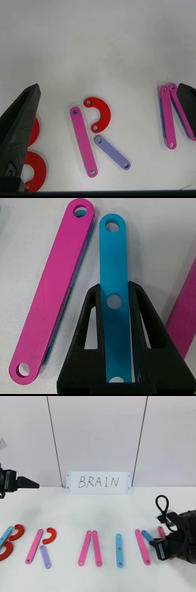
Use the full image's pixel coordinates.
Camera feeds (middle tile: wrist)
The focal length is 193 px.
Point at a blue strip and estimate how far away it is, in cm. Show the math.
Position in the image: (113, 257)
Opposite edges: (110, 213), (119, 377)
Apparent span = √((119 − 110)² + (377 − 213)²) = 164 px
Real span ≈ 10.9 cm
Depth = focal length × real span ÷ apparent span = 193 × 10.9 ÷ 164 = 12.8 cm
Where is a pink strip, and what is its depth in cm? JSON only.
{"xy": [53, 290], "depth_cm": 12.8}
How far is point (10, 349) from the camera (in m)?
0.139
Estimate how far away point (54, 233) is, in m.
0.143
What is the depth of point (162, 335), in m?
0.092
